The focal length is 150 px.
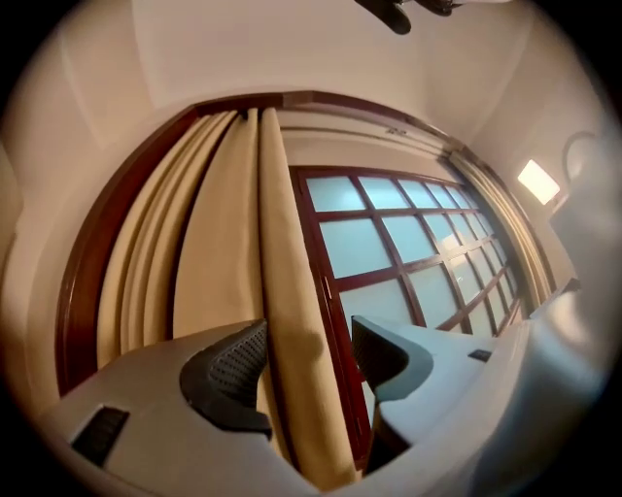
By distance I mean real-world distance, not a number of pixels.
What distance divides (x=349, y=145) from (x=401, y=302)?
100.7cm

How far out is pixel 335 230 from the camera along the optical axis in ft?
1.771

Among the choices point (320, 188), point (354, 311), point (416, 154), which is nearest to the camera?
point (354, 311)

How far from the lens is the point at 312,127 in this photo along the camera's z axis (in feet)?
2.647

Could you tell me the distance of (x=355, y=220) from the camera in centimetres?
57.5

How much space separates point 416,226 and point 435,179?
0.733 m

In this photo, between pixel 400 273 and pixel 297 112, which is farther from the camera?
pixel 297 112

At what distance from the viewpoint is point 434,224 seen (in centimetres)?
65.5

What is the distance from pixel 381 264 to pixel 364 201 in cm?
30.7

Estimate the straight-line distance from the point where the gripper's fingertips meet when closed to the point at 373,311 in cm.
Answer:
39.7

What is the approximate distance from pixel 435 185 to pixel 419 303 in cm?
97.4

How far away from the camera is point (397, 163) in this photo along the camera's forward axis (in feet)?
2.904

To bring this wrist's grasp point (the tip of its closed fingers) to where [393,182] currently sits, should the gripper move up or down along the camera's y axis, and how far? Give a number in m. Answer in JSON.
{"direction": "up", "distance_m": 0.421}

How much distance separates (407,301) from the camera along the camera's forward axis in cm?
44.0

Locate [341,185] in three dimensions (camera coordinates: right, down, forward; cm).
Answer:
(15.8, -28.0, 67.1)

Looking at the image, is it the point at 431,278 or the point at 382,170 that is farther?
the point at 382,170

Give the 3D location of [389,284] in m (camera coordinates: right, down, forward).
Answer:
(0.279, 0.143, 0.463)

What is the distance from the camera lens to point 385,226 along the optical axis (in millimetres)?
582

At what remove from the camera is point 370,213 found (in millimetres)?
606

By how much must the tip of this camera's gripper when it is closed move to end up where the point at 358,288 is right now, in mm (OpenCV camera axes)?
(149, 90, 332)

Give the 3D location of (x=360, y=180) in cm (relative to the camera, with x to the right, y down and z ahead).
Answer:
(26.9, -33.7, 71.3)

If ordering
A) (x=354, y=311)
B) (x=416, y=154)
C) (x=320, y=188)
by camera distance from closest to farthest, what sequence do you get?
(x=354, y=311)
(x=320, y=188)
(x=416, y=154)

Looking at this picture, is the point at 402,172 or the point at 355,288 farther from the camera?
the point at 402,172

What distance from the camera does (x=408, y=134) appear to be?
910 mm

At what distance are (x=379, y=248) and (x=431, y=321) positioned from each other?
0.345 m

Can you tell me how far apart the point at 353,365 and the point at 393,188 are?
83.8cm
